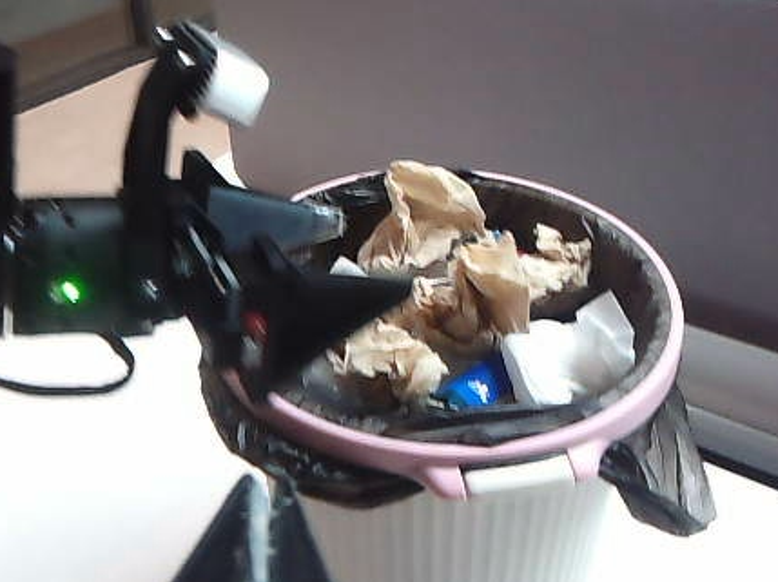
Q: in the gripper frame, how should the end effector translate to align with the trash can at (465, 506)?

0.062 m right, then 0.234 m down

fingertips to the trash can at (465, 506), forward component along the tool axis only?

0.171 m

